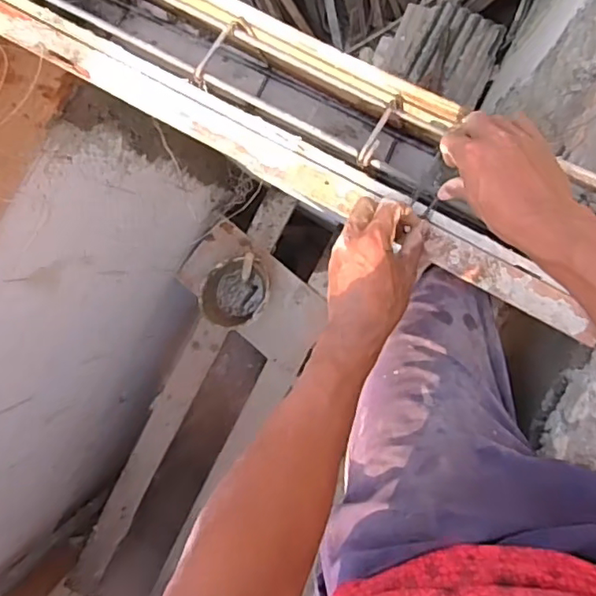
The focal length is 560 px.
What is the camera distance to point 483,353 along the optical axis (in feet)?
1.942

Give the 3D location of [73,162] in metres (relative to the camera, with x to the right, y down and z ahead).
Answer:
(-0.440, -0.273, 1.080)

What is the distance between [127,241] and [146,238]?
0.117m

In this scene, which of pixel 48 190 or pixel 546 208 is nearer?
pixel 546 208

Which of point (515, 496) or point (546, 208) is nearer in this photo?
point (546, 208)

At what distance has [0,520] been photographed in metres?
1.724

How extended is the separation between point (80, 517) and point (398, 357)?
2296 millimetres

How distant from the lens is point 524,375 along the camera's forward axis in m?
0.701

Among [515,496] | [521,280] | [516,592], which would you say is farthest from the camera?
[521,280]

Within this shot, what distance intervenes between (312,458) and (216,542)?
8.7 cm

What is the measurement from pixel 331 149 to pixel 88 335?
4.335ft

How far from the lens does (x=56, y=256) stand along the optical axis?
1.233 metres

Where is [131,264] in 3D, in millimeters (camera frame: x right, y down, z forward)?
(-505, -114, 1704)

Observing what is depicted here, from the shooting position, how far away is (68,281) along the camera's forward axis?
1.380 m

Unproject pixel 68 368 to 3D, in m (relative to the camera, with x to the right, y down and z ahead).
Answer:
(-0.664, 0.186, 1.675)

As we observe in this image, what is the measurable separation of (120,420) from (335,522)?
2190 millimetres

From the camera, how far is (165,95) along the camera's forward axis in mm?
590

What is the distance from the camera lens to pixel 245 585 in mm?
352

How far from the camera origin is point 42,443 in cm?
173.7

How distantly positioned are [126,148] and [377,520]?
1032 millimetres

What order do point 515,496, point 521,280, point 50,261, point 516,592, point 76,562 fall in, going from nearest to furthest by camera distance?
1. point 516,592
2. point 515,496
3. point 521,280
4. point 50,261
5. point 76,562

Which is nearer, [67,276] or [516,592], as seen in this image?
[516,592]

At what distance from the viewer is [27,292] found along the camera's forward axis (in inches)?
47.00
